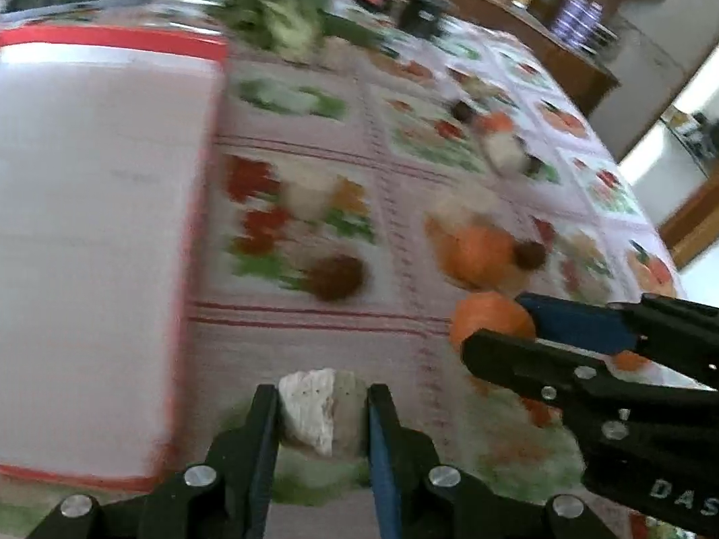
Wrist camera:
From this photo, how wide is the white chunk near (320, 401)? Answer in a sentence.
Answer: The white chunk near (320, 401) has a width of 2.1 centimeters.
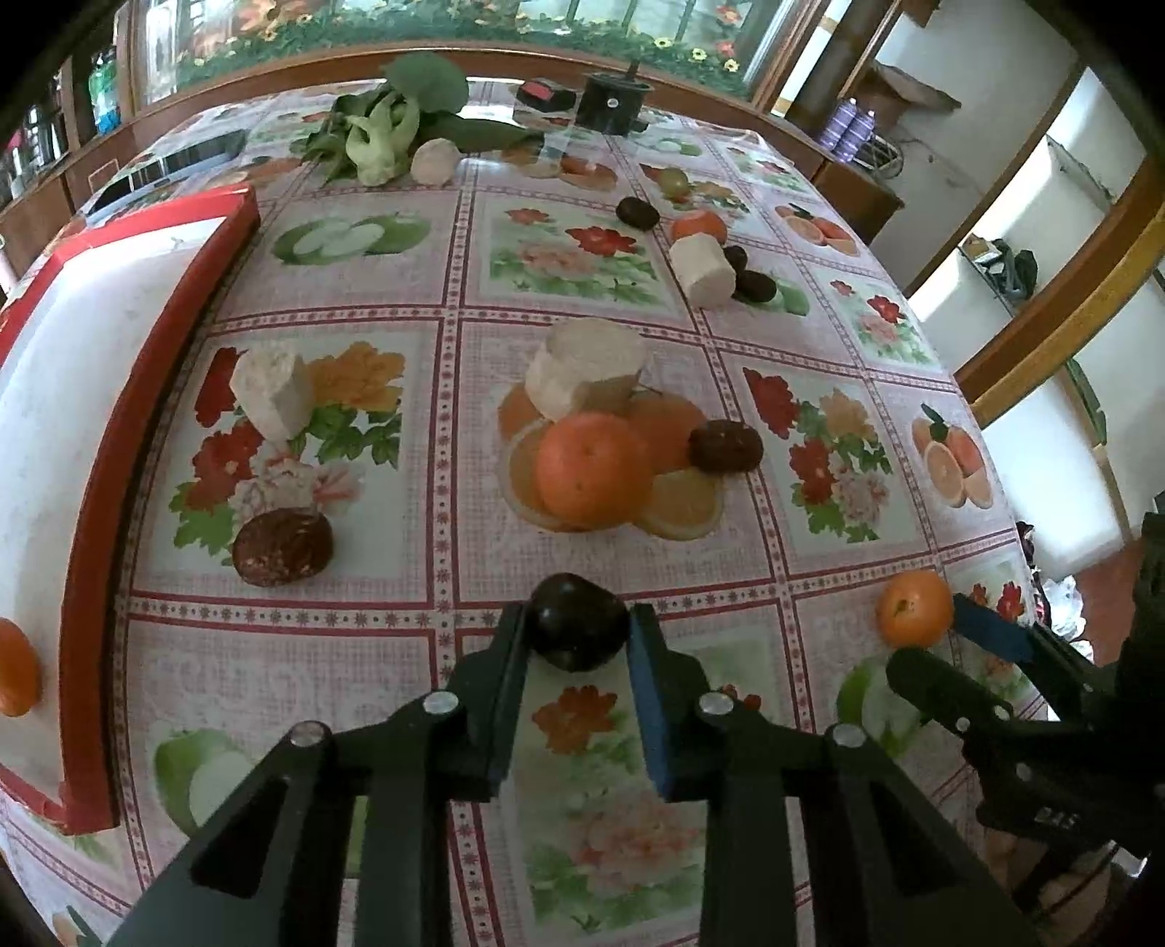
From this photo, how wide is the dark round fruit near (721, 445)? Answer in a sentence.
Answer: The dark round fruit near (721, 445) has a width of 2.0 centimeters.
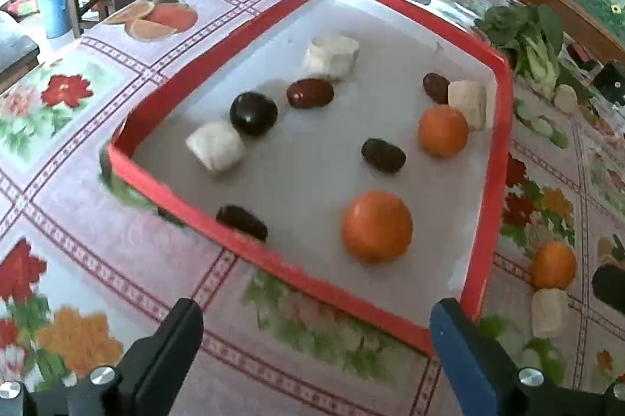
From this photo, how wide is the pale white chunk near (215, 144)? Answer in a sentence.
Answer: The pale white chunk near (215, 144) has a width of 2.4 centimeters.
